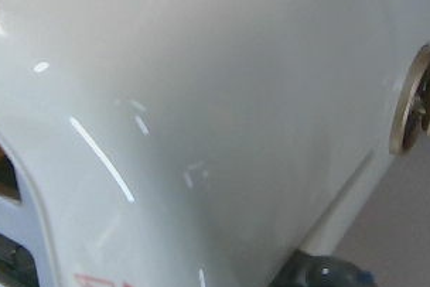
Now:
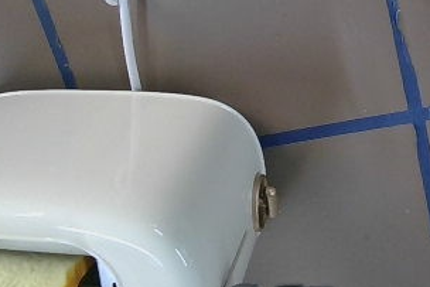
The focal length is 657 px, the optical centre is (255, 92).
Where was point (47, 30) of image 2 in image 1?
out of view
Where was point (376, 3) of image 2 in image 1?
out of view
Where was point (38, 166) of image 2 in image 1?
out of view
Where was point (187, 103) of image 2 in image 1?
out of view
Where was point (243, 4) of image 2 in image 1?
out of view
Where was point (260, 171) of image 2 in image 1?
out of view
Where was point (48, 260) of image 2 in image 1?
out of view
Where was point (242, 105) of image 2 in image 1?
out of view
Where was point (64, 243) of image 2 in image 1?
out of view
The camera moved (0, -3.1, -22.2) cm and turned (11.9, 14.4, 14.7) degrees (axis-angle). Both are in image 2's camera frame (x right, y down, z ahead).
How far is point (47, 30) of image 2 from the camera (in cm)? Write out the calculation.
Match in image 1: out of view, so can't triangulate
Estimated depth: about 48.0 cm
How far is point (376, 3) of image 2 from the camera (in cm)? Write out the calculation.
Match in image 1: out of view, so can't triangulate
Estimated depth: about 42.8 cm
